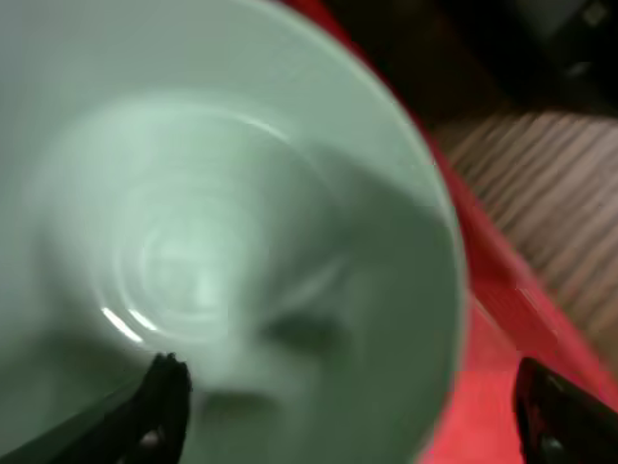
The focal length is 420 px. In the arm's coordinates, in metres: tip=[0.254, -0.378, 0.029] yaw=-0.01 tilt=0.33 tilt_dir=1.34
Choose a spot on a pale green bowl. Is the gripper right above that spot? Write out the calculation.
Pale green bowl: at (197, 232)
Going straight down, the gripper lands at: (342, 344)
Error right in the picture ≈ -0.041 m
Error up in the picture ≈ 0.030 m
Picture right, in the arm's axes = (cos(yaw), sin(yaw)) = (cos(-0.01), sin(-0.01)) = (1.000, -0.010)
Picture up, in the arm's axes = (-sin(yaw), cos(yaw)) = (0.010, 1.000)
Move = error right · picture right + error up · picture up = -0.041 · (1.000, -0.010) + 0.030 · (0.010, 1.000) = (-0.041, 0.030) m
Goal = tip + move = (0.254, -0.378) + (-0.041, 0.030) = (0.213, -0.348) m
Length of the move = √((-0.041)² + 0.030²) = 0.051 m
Lined up (within 0.02 m)? 0.051 ≥ 0.02, so no
